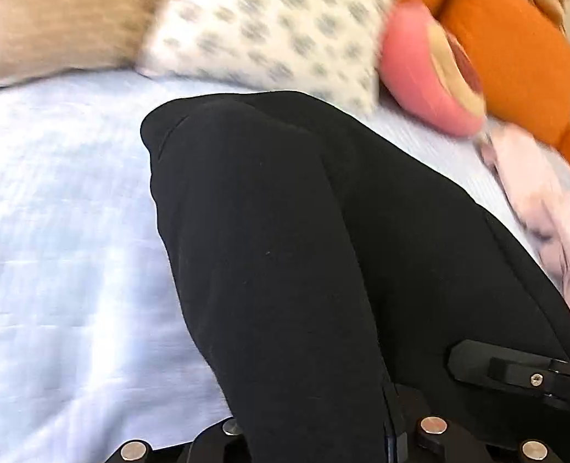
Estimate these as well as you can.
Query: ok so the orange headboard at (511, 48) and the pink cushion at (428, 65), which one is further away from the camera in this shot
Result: The orange headboard
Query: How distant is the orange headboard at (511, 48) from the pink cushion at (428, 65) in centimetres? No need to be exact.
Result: 43 cm
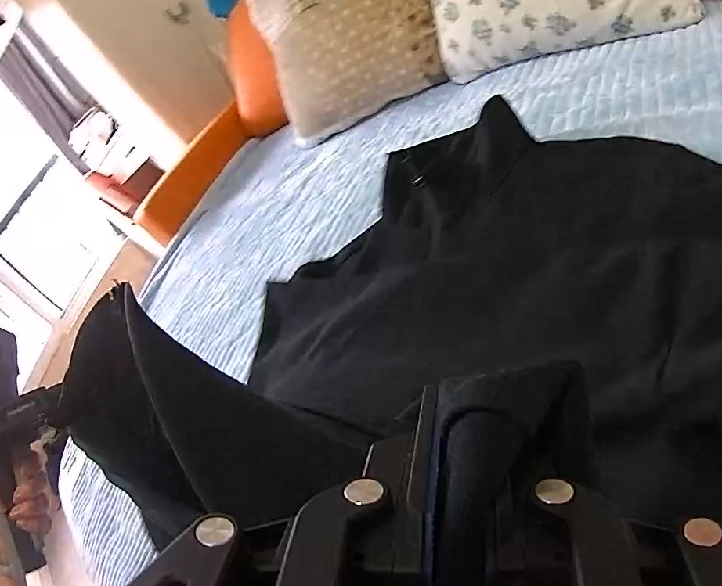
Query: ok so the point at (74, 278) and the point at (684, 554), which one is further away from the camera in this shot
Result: The point at (74, 278)
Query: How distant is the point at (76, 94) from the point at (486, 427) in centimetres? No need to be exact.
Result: 321 cm
